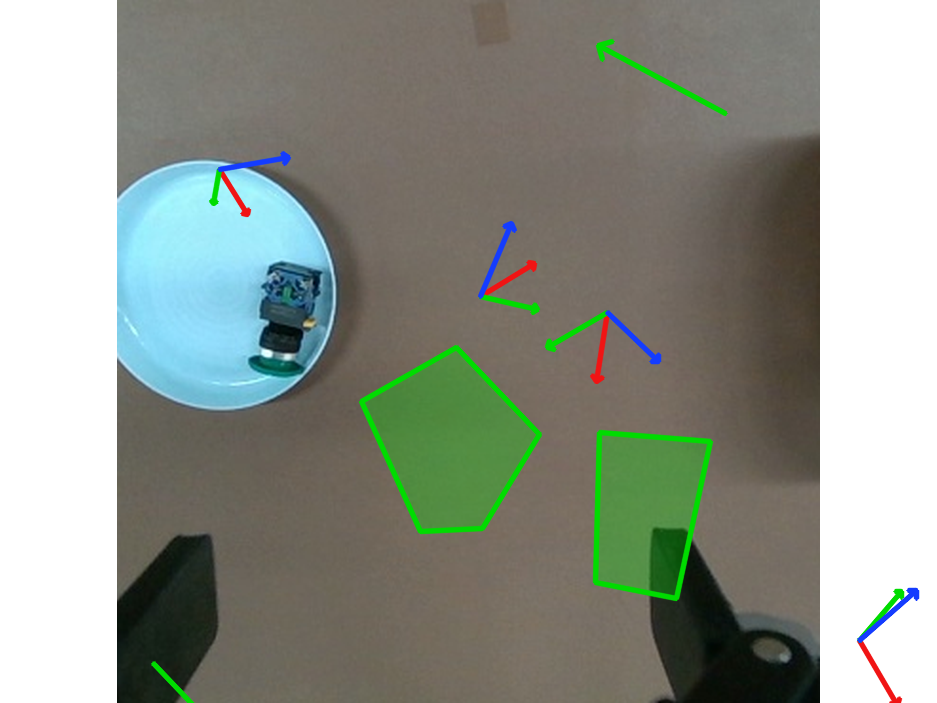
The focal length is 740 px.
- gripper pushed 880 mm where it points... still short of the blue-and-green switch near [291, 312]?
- Nope
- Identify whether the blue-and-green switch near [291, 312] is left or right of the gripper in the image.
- Left
